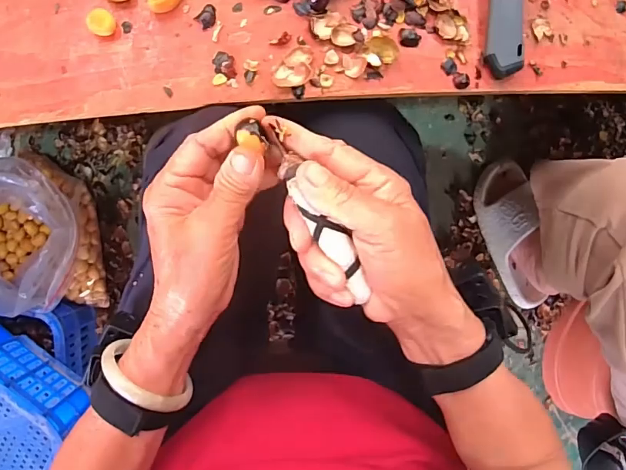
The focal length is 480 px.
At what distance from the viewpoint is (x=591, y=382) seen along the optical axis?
68.1cm

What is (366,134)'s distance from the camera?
0.369 meters

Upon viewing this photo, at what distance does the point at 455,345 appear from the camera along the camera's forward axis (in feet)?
0.920

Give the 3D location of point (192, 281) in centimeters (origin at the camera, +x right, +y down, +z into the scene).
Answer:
(-6.7, 2.7, 26.1)

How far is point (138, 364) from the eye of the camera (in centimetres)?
27.5

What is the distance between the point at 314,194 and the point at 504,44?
21.7 centimetres

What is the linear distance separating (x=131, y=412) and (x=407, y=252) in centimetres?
19.5

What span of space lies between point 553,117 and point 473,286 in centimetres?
59.3

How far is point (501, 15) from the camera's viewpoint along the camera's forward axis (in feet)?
1.109

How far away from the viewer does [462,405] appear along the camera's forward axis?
30.4cm

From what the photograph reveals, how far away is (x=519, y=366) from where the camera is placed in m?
0.784

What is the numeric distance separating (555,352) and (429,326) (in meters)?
0.651

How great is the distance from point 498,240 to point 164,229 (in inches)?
24.12

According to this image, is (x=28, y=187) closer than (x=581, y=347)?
Yes

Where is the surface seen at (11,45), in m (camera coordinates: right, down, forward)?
(-0.253, -0.153, 0.316)

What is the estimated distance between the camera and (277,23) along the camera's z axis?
0.335 meters

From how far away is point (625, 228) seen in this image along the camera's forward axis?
33.8cm

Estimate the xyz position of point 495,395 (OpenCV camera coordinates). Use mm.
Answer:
(126, 112, 296)

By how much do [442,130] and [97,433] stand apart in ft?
2.221
